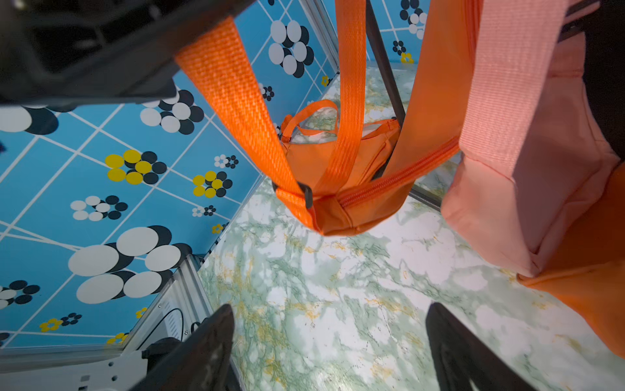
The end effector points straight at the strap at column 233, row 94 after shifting 0.037 m left and 0.081 m up.
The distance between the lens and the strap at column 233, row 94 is 0.086 m.
